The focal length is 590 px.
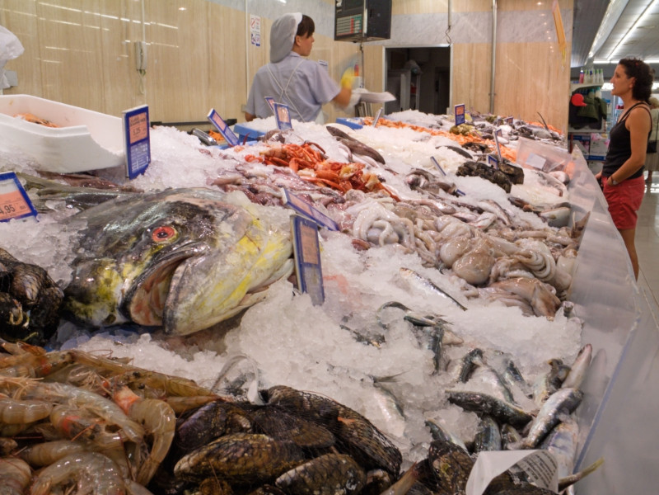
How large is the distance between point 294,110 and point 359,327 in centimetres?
562

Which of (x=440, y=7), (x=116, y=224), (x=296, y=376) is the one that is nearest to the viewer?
(x=296, y=376)

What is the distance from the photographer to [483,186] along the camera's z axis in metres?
5.12

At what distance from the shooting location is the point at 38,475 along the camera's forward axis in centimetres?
96

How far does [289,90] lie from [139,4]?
2311 millimetres

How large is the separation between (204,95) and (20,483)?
28.6ft

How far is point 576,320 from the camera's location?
7.88 ft

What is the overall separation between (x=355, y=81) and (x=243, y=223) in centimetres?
911

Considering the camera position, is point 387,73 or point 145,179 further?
point 387,73

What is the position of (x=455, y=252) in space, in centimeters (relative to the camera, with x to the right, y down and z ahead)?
(69, 2, 321)

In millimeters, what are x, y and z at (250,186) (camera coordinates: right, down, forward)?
(-458, -353, 3412)

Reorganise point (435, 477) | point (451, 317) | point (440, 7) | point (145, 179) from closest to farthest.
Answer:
point (435, 477) → point (451, 317) → point (145, 179) → point (440, 7)

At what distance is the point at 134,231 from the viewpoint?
75.4 inches

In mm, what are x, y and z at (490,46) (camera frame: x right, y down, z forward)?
(3856, -4803, 14023)

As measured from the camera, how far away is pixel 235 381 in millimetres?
1529

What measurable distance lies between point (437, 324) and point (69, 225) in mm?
1368

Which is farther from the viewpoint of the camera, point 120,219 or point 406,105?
point 406,105

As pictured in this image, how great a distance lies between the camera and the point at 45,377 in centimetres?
127

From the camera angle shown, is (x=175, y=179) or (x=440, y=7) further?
(x=440, y=7)

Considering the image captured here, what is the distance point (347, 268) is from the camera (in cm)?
277

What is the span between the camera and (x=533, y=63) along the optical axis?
45.4ft

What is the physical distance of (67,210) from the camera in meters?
2.28

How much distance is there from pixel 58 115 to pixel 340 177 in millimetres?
1905
